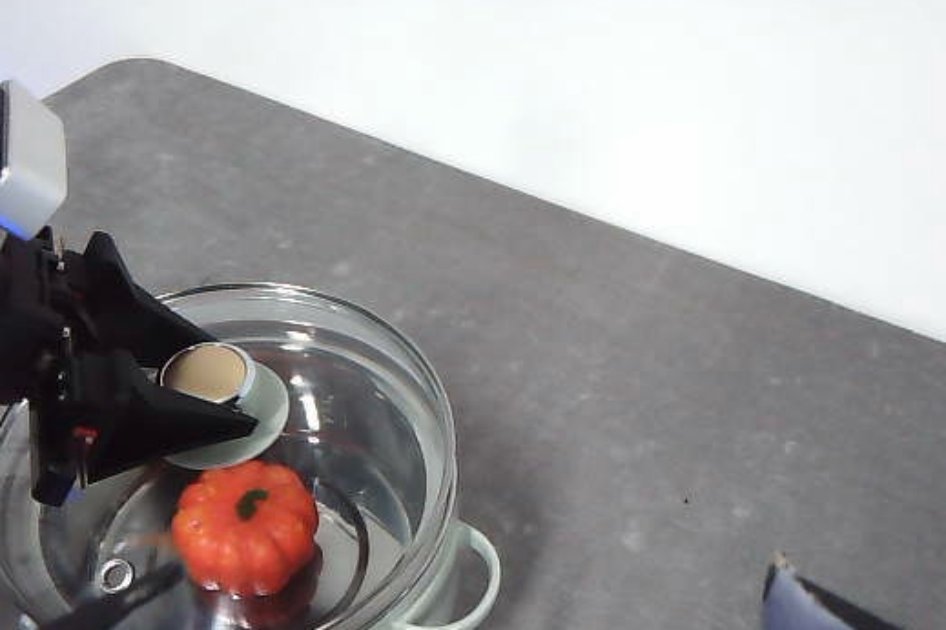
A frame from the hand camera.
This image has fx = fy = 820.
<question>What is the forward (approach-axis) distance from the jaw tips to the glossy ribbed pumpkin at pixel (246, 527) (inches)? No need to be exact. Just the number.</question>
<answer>11</answer>
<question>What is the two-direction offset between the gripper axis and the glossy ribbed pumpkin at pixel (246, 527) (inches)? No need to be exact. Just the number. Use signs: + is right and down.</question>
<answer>-5, 6</answer>
